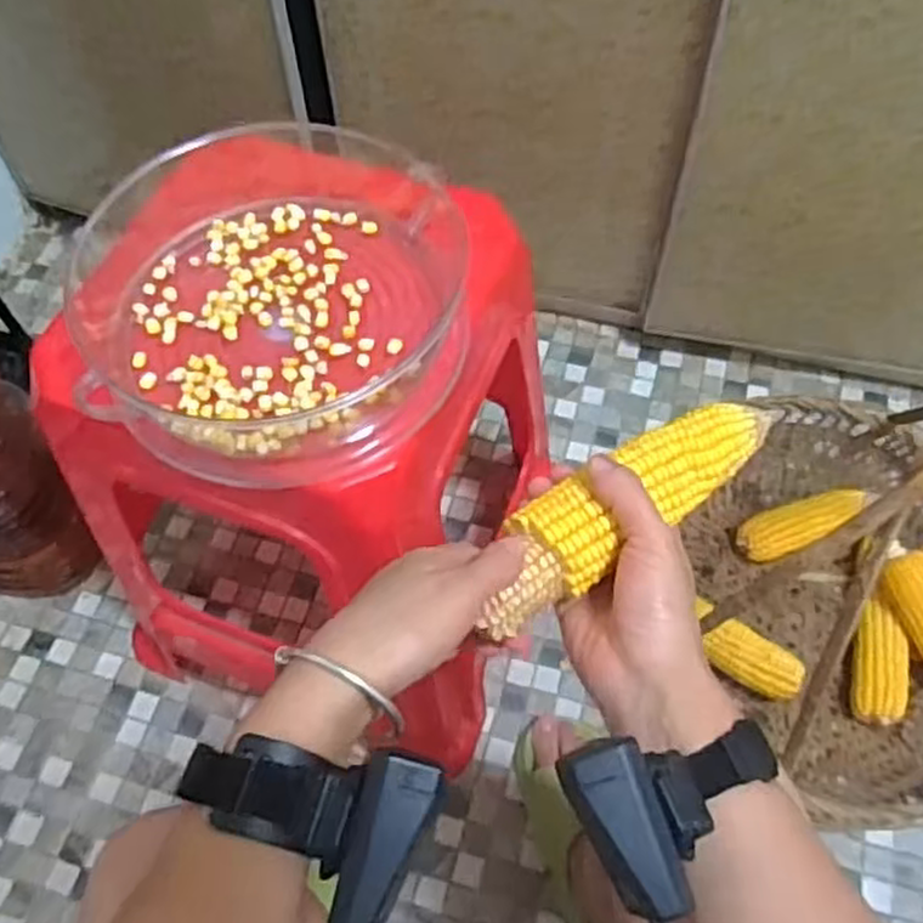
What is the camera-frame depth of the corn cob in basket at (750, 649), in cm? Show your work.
Opposite edges: (695, 608), (805, 675)
Physical size across the line of sight ≈ 12.9 cm
Size in the image = sqrt((805 - 695)^2 + (675 - 608)^2) = 129 px
Focal length ≈ 880 px
Depth = focal length * physical size / size in the image = 880 * 12.9 / 129 = 88.0 cm
